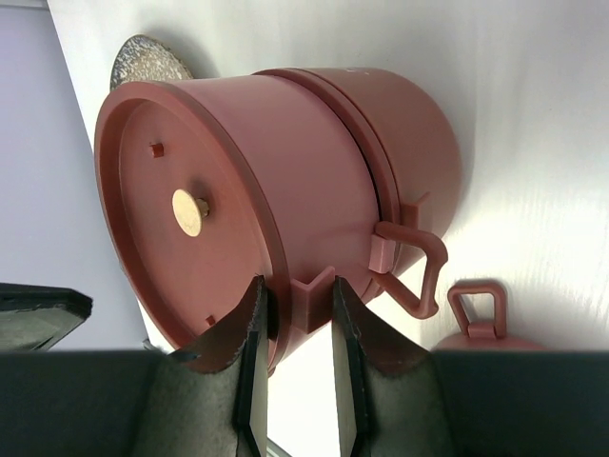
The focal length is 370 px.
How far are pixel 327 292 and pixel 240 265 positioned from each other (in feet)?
0.141

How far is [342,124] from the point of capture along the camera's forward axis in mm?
153

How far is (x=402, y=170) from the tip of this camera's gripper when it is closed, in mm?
67

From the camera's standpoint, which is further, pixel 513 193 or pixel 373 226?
pixel 513 193

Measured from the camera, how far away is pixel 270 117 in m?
0.136

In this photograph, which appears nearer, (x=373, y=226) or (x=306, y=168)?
(x=306, y=168)

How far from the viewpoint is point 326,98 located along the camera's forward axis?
0.521 ft

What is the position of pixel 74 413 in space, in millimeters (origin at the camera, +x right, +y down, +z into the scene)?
(-19, 15, 30)

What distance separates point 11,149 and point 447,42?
29.39 inches

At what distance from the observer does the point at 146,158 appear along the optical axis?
0.178 metres

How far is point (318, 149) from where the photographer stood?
139 millimetres

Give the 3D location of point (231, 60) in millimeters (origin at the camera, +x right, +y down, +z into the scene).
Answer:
(-74, -165, 356)

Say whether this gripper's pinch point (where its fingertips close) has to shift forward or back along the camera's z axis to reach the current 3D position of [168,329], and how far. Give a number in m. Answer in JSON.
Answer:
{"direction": "forward", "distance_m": 0.069}

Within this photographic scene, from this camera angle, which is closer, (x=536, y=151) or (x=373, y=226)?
(x=373, y=226)

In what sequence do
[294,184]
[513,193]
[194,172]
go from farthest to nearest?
[513,193]
[194,172]
[294,184]

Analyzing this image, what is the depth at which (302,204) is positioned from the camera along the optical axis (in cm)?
12.9

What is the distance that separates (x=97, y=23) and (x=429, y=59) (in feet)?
1.682

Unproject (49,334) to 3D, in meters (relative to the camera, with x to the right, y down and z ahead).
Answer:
(-0.118, 0.047, 0.168)

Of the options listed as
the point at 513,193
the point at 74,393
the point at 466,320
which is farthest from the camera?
the point at 466,320

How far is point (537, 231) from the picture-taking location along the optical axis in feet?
0.723

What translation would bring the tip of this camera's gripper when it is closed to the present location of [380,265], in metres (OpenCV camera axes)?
(0.032, -0.006, 0.010)

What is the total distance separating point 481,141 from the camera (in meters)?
0.225

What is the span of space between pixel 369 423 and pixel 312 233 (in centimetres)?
7.5

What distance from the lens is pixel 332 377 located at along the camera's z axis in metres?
0.411

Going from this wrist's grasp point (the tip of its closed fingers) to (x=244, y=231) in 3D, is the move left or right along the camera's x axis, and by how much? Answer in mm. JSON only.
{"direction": "left", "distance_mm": 23}

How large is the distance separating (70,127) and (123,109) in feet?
2.213

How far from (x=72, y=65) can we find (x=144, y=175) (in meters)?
0.620
